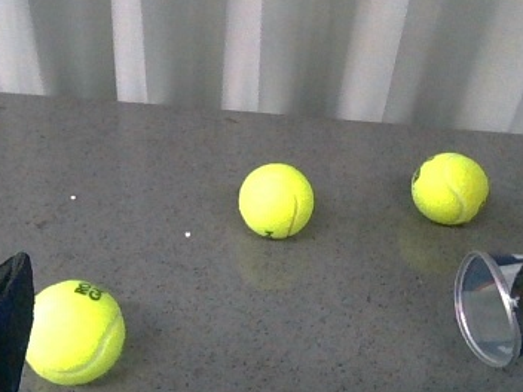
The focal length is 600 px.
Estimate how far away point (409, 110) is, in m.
0.74
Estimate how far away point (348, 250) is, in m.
0.53
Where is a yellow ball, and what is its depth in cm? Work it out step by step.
Pixel: (76, 339)
Edges: (69, 385), (85, 283)
Span in the image = sqrt((85 - 69)**2 + (385 - 283)**2) = 103 px
Physical span ~ 6.4 cm
Depth = focal length * physical span / span in the image = 600 * 6.4 / 103 = 37.3 cm
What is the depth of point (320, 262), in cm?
51.6
